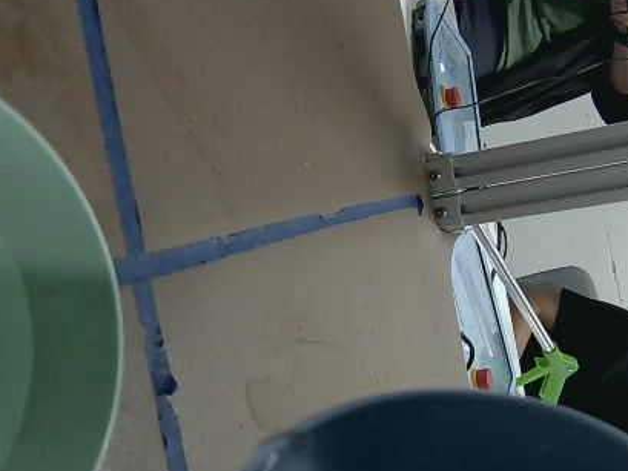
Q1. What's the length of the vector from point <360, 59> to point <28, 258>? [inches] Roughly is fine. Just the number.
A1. 14

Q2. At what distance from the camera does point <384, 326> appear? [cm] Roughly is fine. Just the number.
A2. 48

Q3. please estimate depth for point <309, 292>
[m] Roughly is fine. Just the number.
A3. 0.39

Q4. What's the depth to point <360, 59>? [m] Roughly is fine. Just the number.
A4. 0.51

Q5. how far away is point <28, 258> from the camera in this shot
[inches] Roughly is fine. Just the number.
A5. 8

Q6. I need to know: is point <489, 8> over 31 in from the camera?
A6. yes

